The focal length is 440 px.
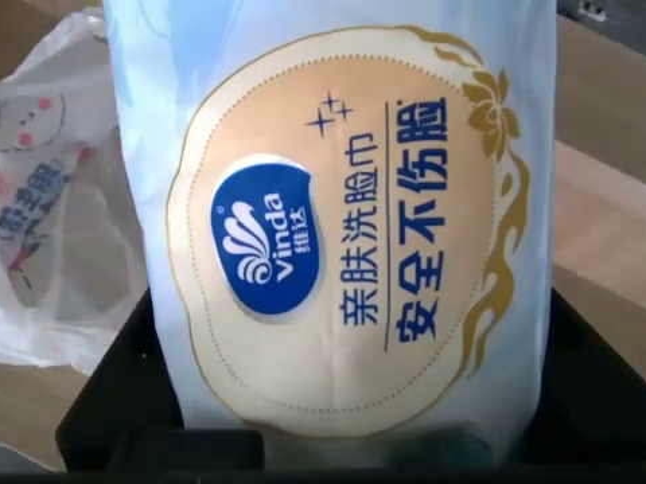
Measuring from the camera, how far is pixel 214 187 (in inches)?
2.64

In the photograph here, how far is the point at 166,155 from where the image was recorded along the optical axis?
6.9cm

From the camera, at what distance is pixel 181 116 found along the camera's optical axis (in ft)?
0.223

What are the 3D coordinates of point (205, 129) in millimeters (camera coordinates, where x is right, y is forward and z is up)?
(-18, 67, 17)

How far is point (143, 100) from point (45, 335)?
0.337 meters

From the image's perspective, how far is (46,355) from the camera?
332mm

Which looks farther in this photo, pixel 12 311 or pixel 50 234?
pixel 50 234

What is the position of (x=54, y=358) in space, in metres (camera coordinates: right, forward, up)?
(-0.210, 0.331, -0.091)

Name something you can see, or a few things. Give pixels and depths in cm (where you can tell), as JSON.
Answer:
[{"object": "bag", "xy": [15, 230], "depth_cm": 43.9}, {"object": "pack", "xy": [337, 230]}]

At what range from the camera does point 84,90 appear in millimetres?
466

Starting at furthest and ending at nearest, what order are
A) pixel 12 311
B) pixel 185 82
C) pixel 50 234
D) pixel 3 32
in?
pixel 3 32
pixel 50 234
pixel 12 311
pixel 185 82

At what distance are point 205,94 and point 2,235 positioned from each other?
0.465 meters

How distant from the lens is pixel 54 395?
1.275ft

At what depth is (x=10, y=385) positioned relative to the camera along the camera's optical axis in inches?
15.04

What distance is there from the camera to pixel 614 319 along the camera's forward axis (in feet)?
2.031

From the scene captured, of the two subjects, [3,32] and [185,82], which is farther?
[3,32]
